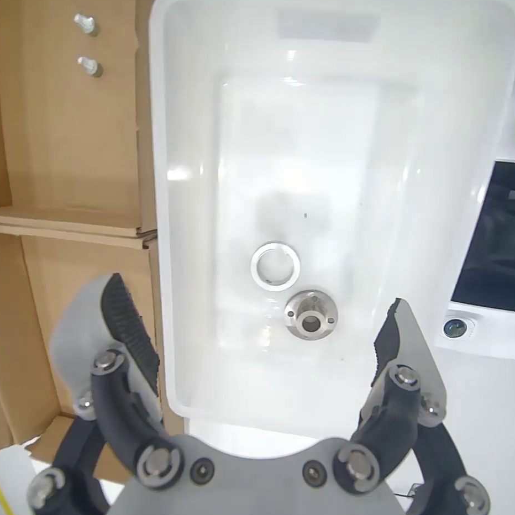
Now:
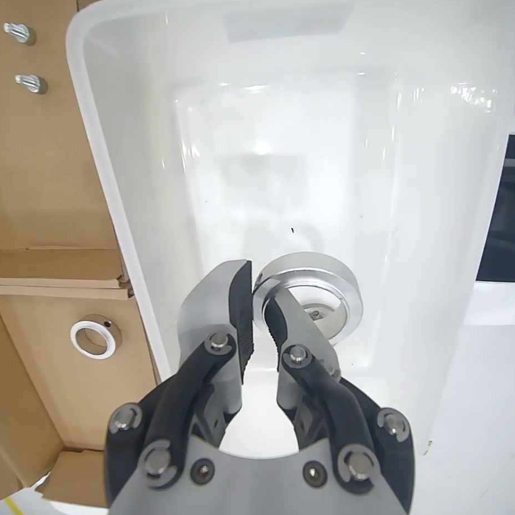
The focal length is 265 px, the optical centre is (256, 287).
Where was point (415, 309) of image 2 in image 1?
[411, 301]
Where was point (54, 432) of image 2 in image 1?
[53, 394]
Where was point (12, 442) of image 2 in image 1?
[13, 394]
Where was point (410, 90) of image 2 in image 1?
[412, 92]
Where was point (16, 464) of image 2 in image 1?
[12, 419]
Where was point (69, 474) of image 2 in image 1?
[60, 438]
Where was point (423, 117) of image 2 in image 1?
[423, 117]
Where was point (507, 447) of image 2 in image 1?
out of view
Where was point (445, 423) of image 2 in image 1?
hidden
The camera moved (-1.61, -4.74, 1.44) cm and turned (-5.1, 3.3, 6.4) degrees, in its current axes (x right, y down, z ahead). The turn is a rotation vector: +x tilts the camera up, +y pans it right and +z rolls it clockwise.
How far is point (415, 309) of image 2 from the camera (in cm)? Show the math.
In image 1: (411, 301)
Lens distortion: small
Without the rotation = (411, 301) rotated by (5.1, -3.3, -6.4) degrees = (391, 261)
Parallax in y = 261 − 309 = -48 px
Pixels from centre = 261 − 287 = -26 px
Depth = (focal length × move down − pixels from centre × move ahead) / parallax = (265 × (-4.74) − (-26) × 1.44) / (-48) = (-1256.1 − (-37.44)) / (-48) = -1218.66 / (-48) = 25.4 cm
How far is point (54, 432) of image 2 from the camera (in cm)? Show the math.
In image 1: (53, 394)
Lens distortion: too large to triangulate
Depth by eye ≈ 36.1 cm
